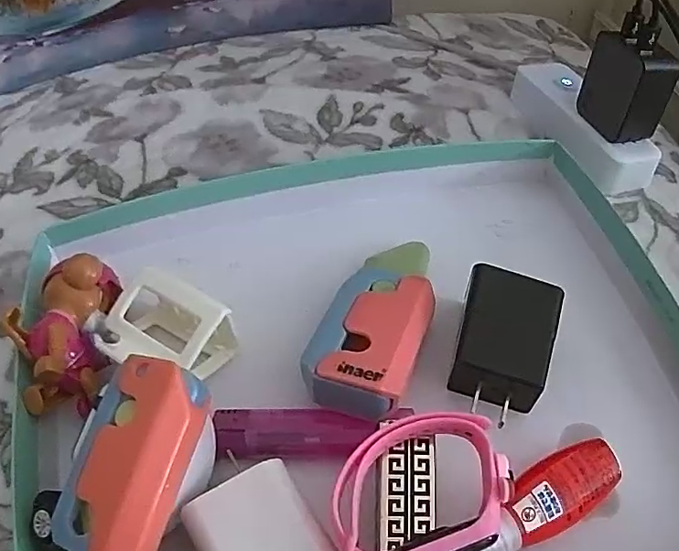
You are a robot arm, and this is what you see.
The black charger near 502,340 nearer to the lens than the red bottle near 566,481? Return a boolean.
false
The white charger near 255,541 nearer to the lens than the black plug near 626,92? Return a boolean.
true
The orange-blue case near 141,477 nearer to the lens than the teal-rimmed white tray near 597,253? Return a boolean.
true
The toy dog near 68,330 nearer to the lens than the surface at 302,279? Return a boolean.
true
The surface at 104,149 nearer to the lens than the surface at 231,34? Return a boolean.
true
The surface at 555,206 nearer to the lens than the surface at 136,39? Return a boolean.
true
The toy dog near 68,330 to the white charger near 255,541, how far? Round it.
12 centimeters
